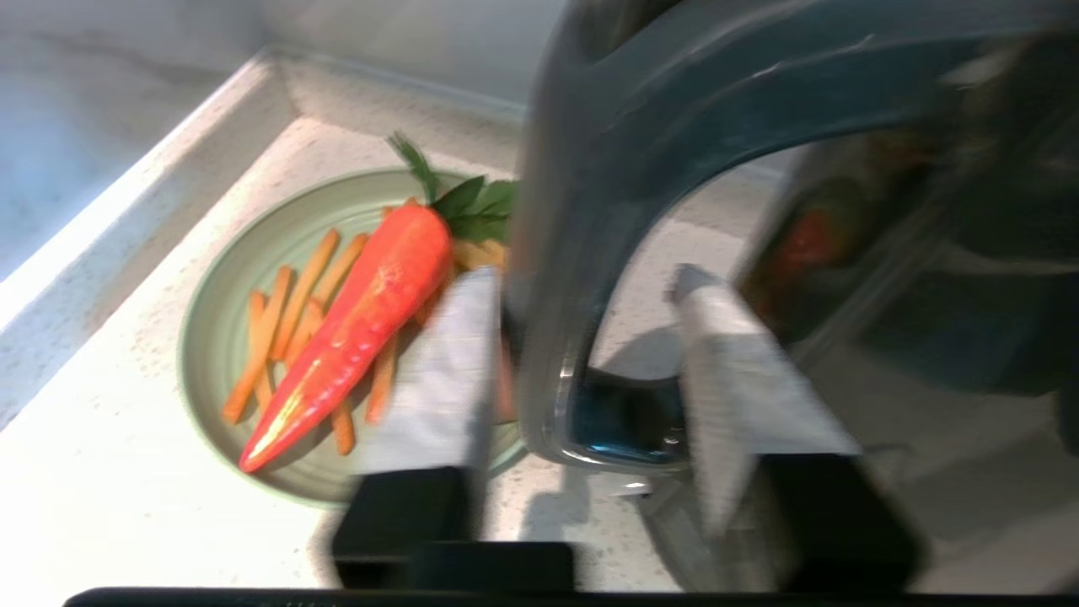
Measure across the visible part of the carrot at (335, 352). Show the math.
Real span ~ 14.6 cm
Opposite edges: (247, 470), (439, 215)
Span in the image = sqrt((439 - 247)**2 + (470 - 215)**2) = 319 px
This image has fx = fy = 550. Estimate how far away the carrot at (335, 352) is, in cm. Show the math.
Depth = focal length * real span / span in the image = 550 * 14.6 / 319 = 25.2 cm
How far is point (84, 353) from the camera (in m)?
0.291
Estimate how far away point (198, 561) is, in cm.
23.8
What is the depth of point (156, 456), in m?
0.263
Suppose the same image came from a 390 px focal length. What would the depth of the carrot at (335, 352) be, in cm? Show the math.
Depth = focal length * real span / span in the image = 390 * 14.6 / 319 = 17.8 cm
